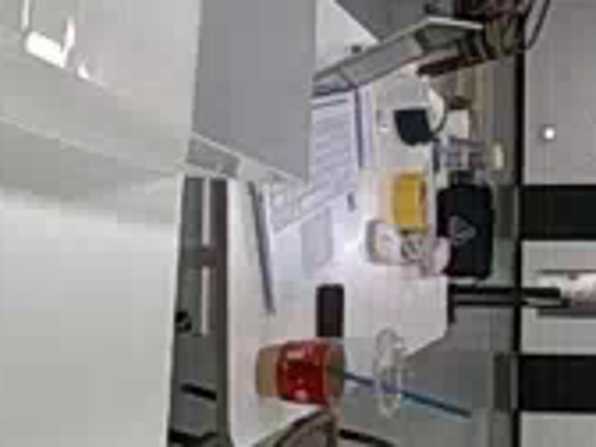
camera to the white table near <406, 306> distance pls around 157.3 centimeters
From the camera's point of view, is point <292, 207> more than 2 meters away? no
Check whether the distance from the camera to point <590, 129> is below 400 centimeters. no
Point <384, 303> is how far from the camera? around 141.7 centimeters
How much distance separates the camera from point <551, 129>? around 840.3 centimeters
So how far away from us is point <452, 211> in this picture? around 181.9 centimeters
